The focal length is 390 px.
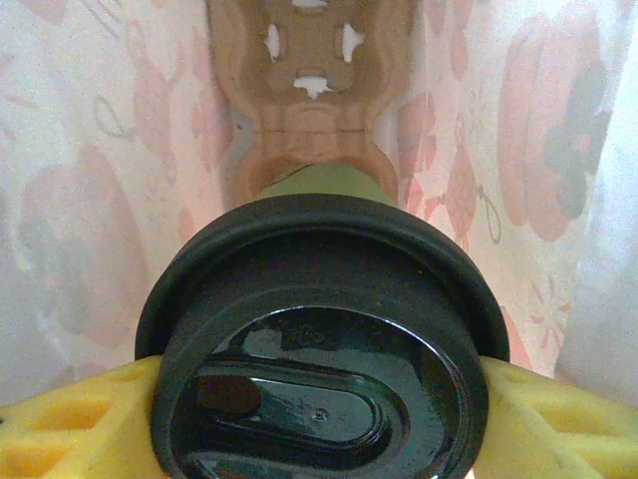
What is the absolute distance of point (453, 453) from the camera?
0.082 m

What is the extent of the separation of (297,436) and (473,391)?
0.124ft

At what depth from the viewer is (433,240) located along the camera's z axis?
7.9cm

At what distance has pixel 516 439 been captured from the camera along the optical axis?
0.068 metres

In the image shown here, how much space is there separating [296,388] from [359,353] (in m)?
0.015

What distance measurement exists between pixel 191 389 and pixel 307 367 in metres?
0.023

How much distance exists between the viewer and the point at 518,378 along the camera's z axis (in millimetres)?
81

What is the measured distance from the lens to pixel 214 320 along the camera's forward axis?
2.74 inches

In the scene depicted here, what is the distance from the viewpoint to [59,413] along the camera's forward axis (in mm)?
71

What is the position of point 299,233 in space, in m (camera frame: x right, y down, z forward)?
(-0.004, -0.001, 0.079)

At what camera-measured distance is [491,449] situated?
0.078 metres

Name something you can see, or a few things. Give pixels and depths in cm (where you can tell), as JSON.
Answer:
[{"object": "round black lid", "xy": [319, 349], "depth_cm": 7.4}, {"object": "brown cardboard cup holder", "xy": [309, 101]}]

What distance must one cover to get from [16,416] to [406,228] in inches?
3.02

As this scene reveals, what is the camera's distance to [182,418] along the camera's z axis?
0.254 ft

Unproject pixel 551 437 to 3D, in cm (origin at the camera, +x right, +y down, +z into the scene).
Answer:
(3.6, 3.1, 6.0)
